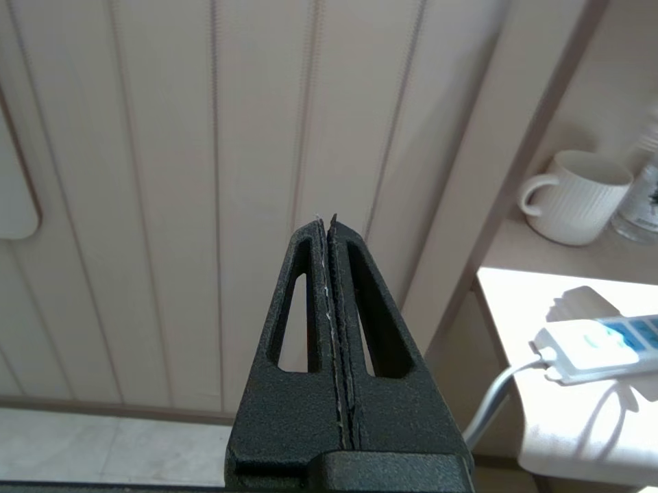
what's the real distance the spot at pixel (419, 281) to the spot at pixel (114, 57)
A: 52.7 centimetres B: 27.2 centimetres
A
How far is it from the spot at pixel (118, 24) over to the spot at pixel (538, 426)?
A: 101.5 centimetres B: 36.5 centimetres C: 60.8 centimetres D: 21.8 centimetres
C
How far is the spot at pixel (22, 160) located from the spot at pixel (324, 46)?
A: 45.6 centimetres B: 21.8 centimetres C: 31.5 centimetres D: 65.9 centimetres
A
How far from the camera would you say the spot at pixel (22, 160) is?
A: 114.7 centimetres B: 60.7 centimetres C: 32.1 centimetres
B
Checking: how far is the spot at pixel (118, 24) from my camera right now?
A: 32.5 centimetres B: 80.3 centimetres C: 51.1 centimetres D: 20.6 centimetres
C
Please report the distance between the lens and the spot at pixel (538, 426).
A: 15.0 centimetres B: 24.3 centimetres C: 9.2 centimetres D: 39.4 centimetres
D
